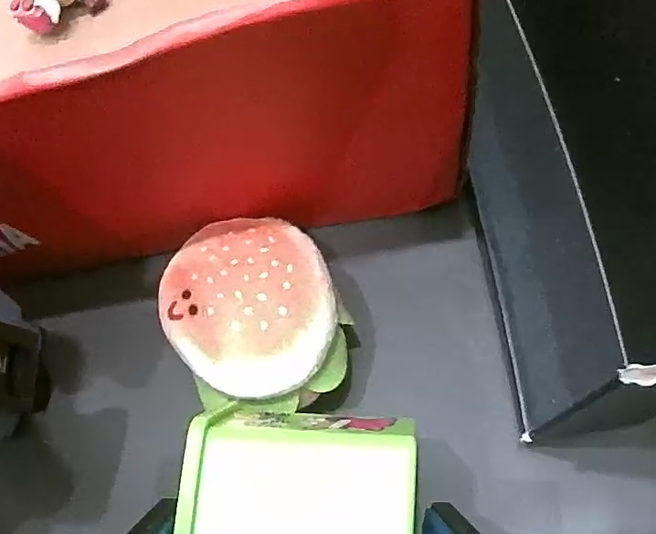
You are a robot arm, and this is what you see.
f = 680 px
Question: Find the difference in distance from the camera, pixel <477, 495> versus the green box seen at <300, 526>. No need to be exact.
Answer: 64 mm

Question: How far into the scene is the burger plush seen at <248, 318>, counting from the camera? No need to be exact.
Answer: 172 mm

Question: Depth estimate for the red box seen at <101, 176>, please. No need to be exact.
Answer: 176 mm

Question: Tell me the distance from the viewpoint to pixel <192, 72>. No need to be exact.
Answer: 146 mm

